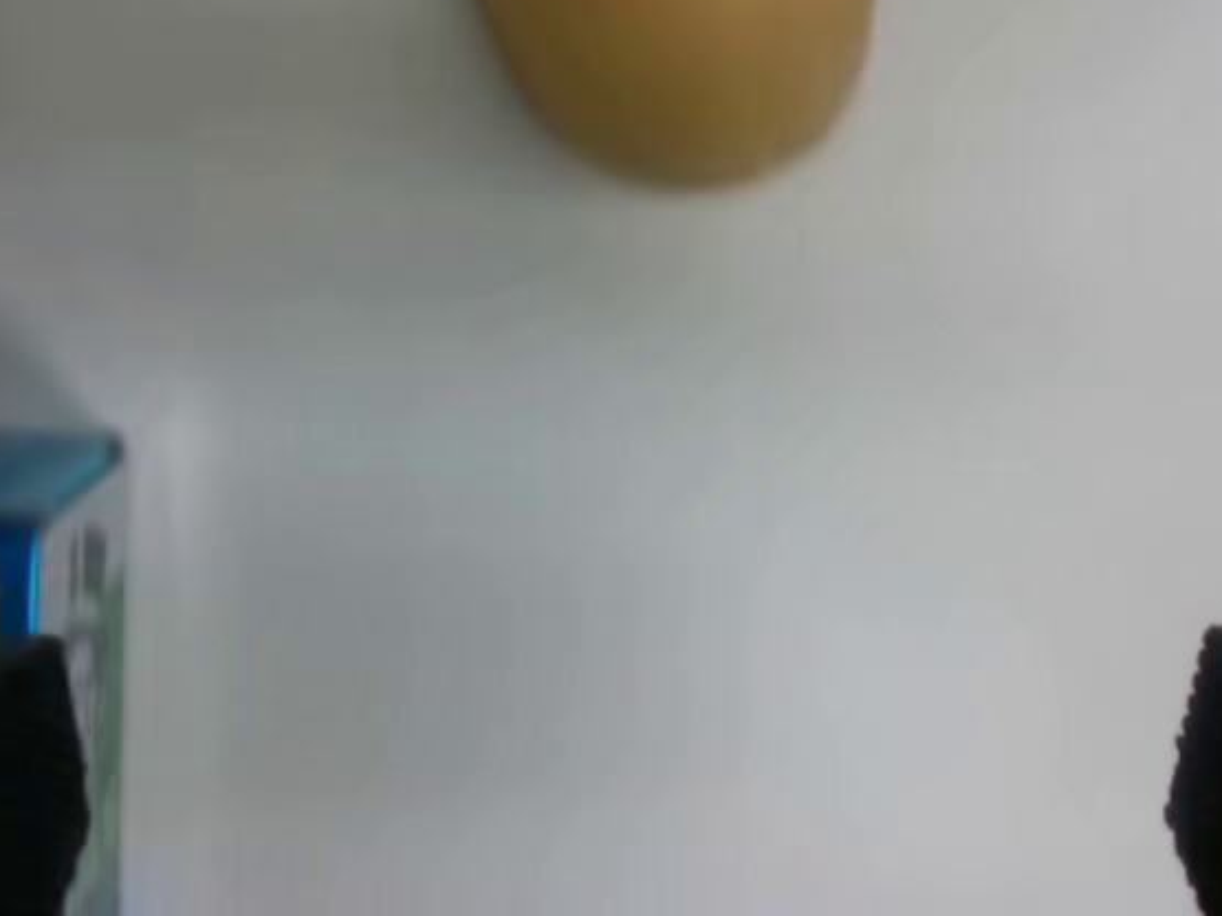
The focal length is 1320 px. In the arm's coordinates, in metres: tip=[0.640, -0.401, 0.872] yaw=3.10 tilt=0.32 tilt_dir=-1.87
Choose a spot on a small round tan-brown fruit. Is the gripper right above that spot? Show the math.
Small round tan-brown fruit: at (677, 3)
Where the gripper would land: (583, 516)
Offset right in the image ≈ 0.011 m
Offset up in the image ≈ 0.079 m
Image right, in the arm's axes = (cos(yaw), sin(yaw)) = (cos(3.10), sin(3.10)) = (-0.999, 0.042)
Image up, in the arm's axes = (-sin(yaw), cos(yaw)) = (-0.042, -0.999)
Move = offset right × image right + offset up × image up = 0.011 × (-0.999, 0.042) + 0.079 × (-0.042, -0.999) = (-0.014, -0.078) m
New position = tip + move = (0.640, -0.401) + (-0.014, -0.078) = (0.626, -0.479) m
Length of the move = √((-0.014)² + (-0.078)²) = 0.079 m
Lined up (within 0.02 m)? 0.079 ≥ 0.02, so no
